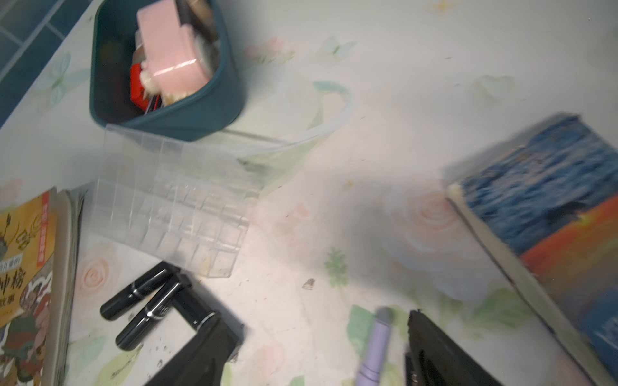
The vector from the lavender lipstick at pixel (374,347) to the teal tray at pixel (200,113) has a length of 28.4 centimetres.
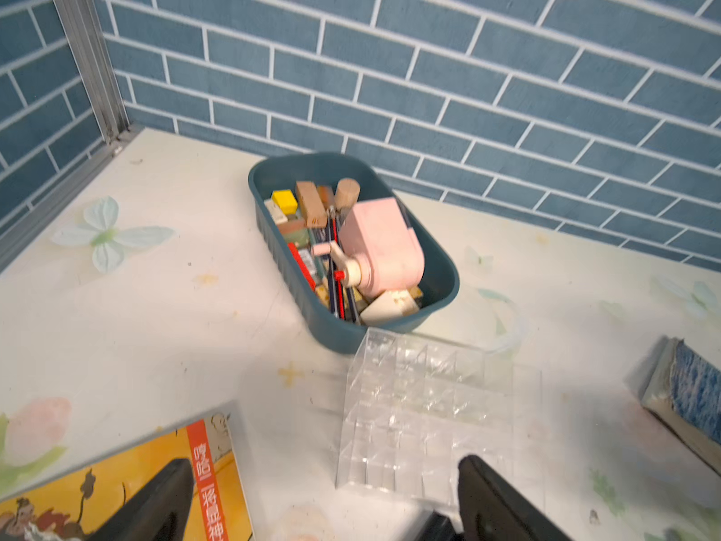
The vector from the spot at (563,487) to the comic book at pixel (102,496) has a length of 36.8 centimetres.
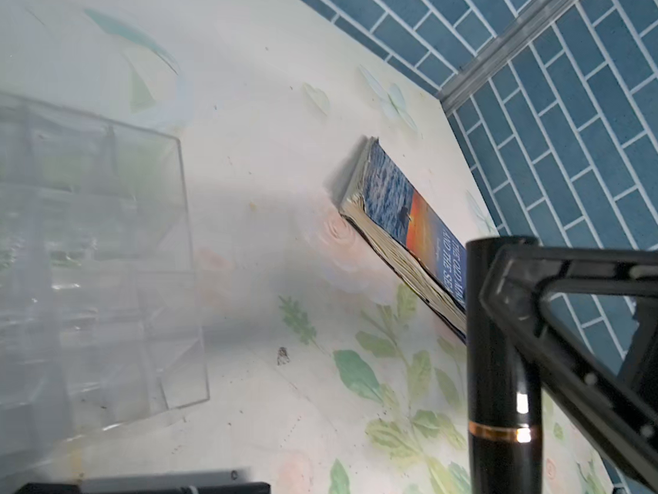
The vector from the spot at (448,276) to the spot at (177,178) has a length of 26.0 centimetres.
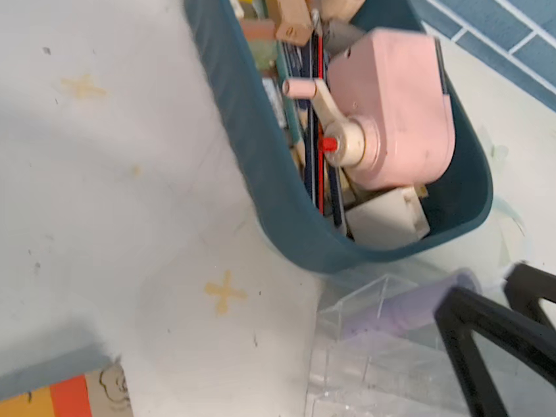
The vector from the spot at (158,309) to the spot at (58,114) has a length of 10.9 centimetres.
